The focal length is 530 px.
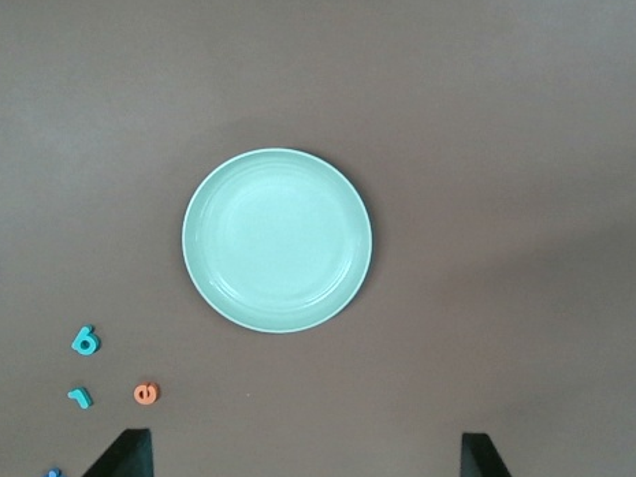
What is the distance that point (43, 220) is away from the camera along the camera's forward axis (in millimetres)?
590

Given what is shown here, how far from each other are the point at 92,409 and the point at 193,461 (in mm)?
135

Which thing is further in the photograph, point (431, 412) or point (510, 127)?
point (431, 412)

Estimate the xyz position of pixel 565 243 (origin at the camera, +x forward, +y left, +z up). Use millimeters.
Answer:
(574, -276, -6)

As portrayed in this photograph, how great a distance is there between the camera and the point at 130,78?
0.557 meters

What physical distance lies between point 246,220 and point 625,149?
415 millimetres

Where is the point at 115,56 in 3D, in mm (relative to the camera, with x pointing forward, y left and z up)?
(554, 206, 185)

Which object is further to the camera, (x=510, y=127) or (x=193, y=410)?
(x=193, y=410)

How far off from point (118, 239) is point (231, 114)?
18.7 centimetres

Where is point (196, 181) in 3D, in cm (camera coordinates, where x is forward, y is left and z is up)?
(57.6, 12.9, 6.1)

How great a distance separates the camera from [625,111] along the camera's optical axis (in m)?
0.544

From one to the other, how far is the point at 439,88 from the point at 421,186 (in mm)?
103

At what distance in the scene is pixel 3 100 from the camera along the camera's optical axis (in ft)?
1.859

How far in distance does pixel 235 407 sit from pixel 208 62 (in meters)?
0.389

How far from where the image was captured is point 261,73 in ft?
1.809

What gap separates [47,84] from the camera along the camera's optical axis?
56.2 cm

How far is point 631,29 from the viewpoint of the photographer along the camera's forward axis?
0.529 metres

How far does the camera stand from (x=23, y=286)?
0.606 metres

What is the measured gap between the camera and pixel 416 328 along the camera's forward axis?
0.599m

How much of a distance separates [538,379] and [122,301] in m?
0.489

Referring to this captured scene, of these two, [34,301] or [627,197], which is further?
[34,301]
